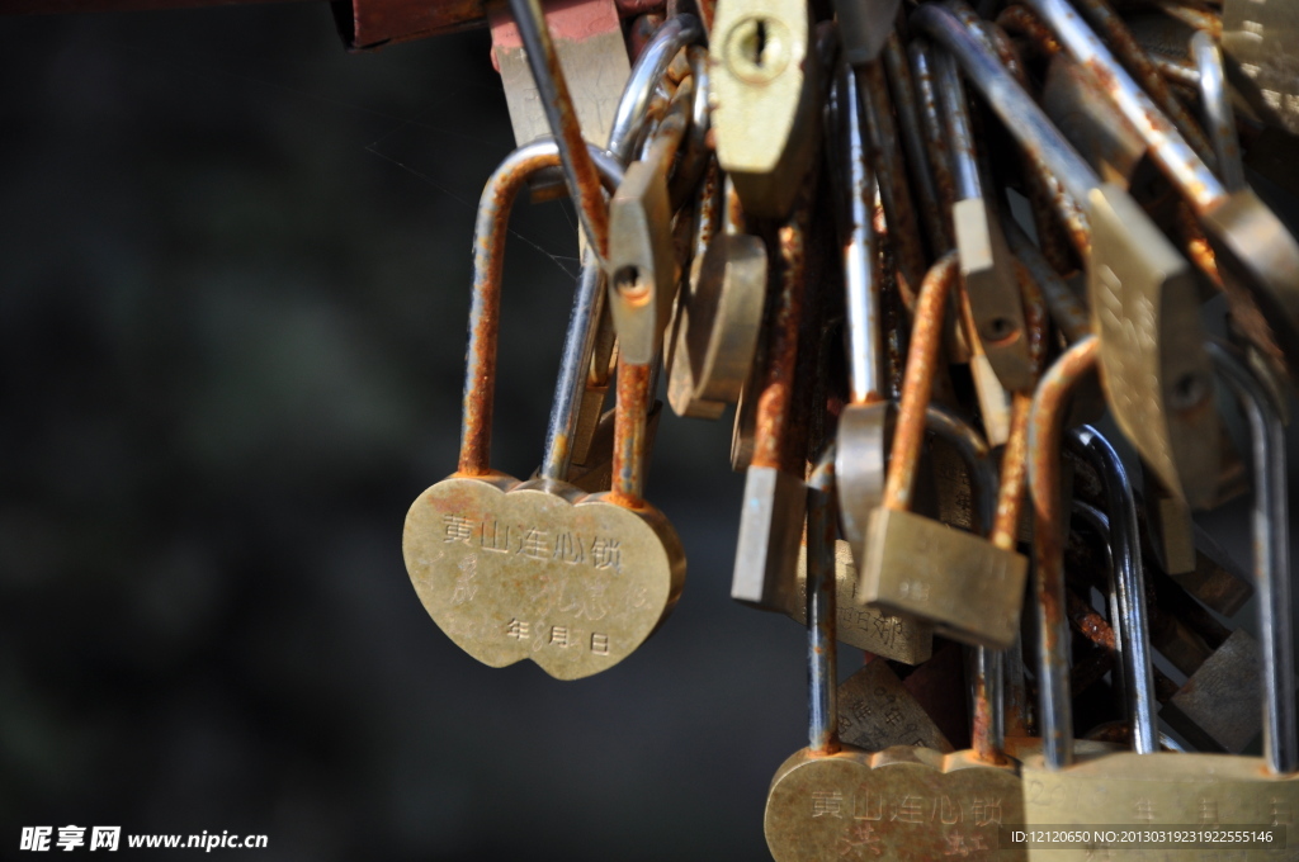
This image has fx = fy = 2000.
<question>How long is the heart-shaped padlock at column 543, row 524 at its longest point?</question>
<answer>approx. 0.098 metres</answer>
<question>Let's figure out how wide the heart-shaped padlock at column 543, row 524 is.</question>
<answer>approx. 0.046 metres</answer>
